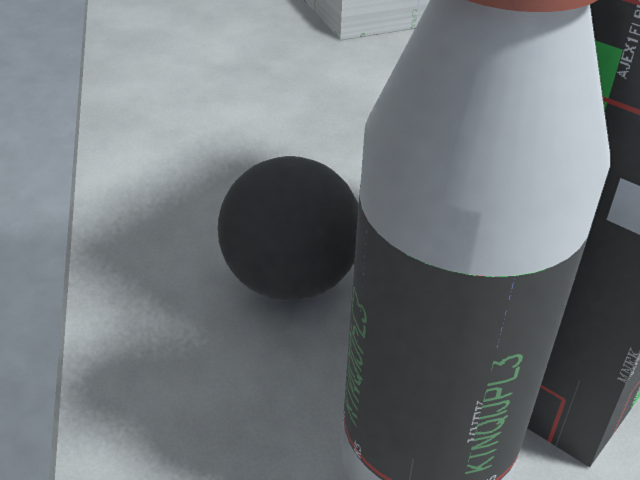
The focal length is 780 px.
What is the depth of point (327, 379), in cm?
24.2
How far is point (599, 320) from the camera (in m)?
0.192
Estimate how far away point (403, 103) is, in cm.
14.2
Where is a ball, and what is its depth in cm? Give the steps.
Position in the image: (289, 228)
Opposite edges: (282, 300), (292, 156)
Apparent size = sqrt((292 - 282)**2 + (300 - 156)**2) = 144 px
Physical size ~ 4.6 cm
Depth = focal length * physical size / apparent size = 780 * 4.6 / 144 = 24.9 cm
